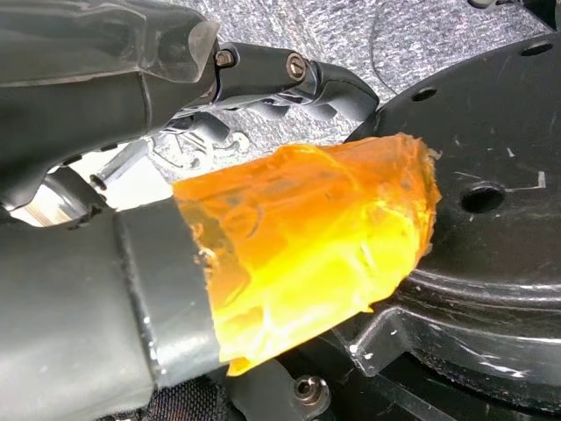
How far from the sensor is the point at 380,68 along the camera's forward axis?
68.5cm

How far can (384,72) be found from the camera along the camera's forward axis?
68.7 cm

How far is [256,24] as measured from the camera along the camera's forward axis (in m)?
0.749

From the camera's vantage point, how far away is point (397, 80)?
0.684 m

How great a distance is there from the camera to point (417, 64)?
65.3cm

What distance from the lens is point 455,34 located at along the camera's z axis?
601 mm
